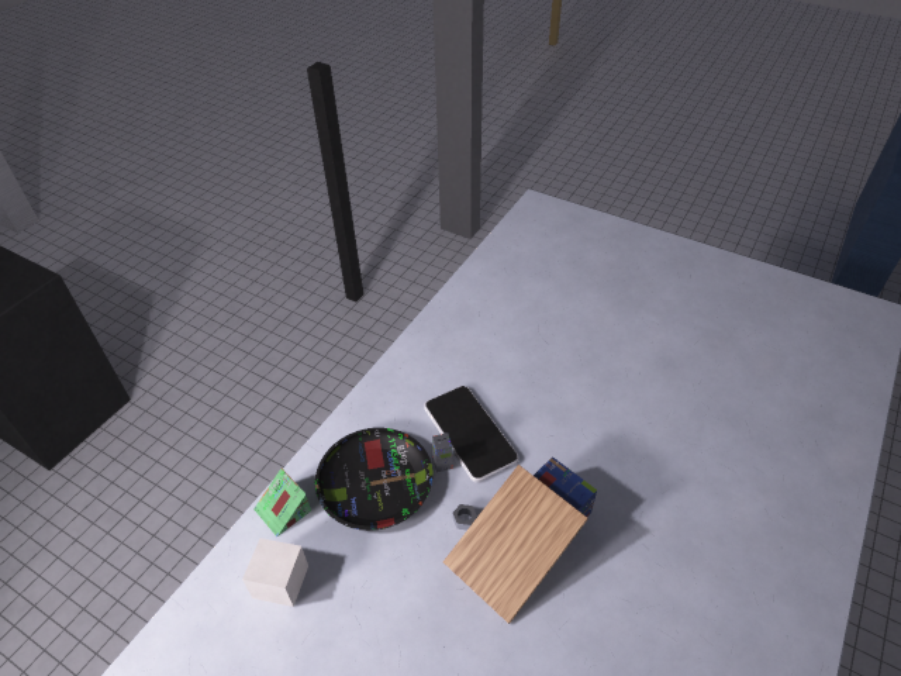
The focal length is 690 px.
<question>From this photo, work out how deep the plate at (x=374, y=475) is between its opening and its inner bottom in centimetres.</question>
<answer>1.7 cm.</answer>
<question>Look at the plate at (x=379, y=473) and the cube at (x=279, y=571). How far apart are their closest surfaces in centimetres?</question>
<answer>5.5 cm.</answer>
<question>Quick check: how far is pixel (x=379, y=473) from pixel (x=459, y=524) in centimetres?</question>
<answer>12.6 cm.</answer>
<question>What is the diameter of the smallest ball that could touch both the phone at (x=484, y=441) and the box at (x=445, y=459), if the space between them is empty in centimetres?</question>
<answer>0.7 cm.</answer>
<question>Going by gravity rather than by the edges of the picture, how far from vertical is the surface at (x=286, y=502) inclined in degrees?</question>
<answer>52 deg.</answer>
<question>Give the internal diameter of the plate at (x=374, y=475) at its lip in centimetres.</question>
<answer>13.6 cm.</answer>
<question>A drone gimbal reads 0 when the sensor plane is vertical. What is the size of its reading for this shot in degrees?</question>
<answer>46 deg.</answer>
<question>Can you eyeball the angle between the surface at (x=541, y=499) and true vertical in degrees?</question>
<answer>65 deg.</answer>
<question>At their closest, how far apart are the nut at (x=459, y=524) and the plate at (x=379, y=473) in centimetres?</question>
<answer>3.6 cm.</answer>
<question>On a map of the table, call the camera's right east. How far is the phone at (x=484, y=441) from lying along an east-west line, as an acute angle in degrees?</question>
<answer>61 deg.</answer>
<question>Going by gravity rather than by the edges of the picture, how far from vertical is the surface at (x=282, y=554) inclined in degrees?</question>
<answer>90 deg.</answer>
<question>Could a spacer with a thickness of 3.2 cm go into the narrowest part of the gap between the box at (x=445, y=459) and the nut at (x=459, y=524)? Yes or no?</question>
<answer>Yes.</answer>
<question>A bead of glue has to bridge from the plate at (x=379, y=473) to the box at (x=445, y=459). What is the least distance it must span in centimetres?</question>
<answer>0.6 cm.</answer>
